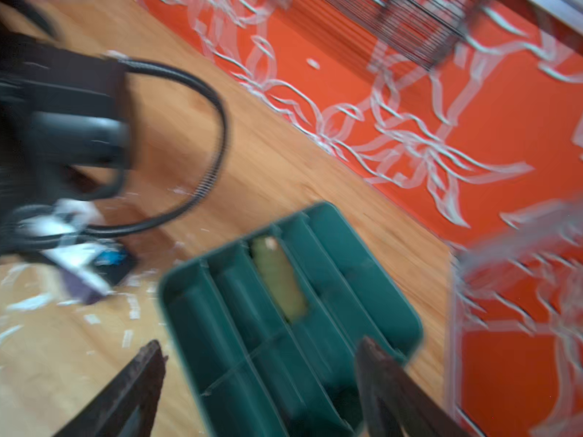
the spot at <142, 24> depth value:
58.2 cm
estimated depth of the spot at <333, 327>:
33.0 cm
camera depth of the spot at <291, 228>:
39.9 cm
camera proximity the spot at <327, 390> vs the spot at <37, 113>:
The spot at <37, 113>
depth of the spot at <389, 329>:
40.5 cm
